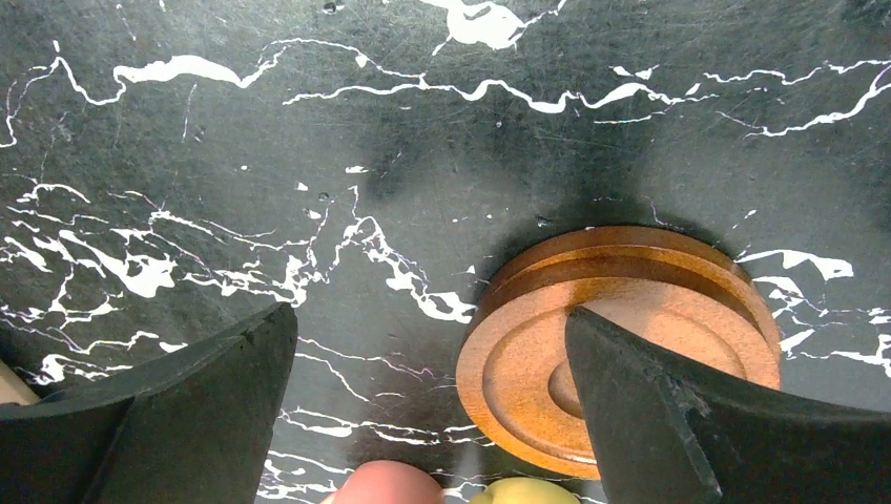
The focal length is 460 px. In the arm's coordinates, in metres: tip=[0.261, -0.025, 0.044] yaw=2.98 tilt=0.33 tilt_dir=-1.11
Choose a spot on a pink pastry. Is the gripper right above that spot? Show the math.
Pink pastry: pixel (385, 482)
Where the gripper would land: (446, 258)
Offset right in the picture ≈ -0.029 m
Offset up in the picture ≈ -0.150 m
Picture right, in the arm's axes = (cos(yaw), sin(yaw)) = (cos(2.98), sin(2.98)) = (-0.987, 0.161)
Picture up, in the arm's axes = (-sin(yaw), cos(yaw)) = (-0.161, -0.987)
Move = offset right × picture right + offset up × picture up = -0.029 × (-0.987, 0.161) + (-0.150) × (-0.161, -0.987) = (0.053, 0.143) m
New position = tip + move = (0.261, -0.025) + (0.053, 0.143) = (0.314, 0.118) m
Length of the move = √(0.053² + 0.143²) = 0.153 m
Lined up (within 0.02 m)? 0.153 ≥ 0.02, so no
